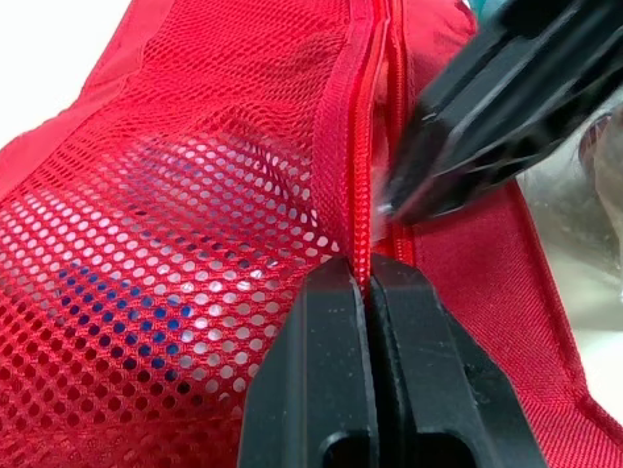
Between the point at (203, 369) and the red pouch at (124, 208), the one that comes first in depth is the point at (203, 369).
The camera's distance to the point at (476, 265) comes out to 13.8 cm.
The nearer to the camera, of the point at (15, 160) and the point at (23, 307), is the point at (23, 307).
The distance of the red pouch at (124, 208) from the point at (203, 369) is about 5.4 cm.
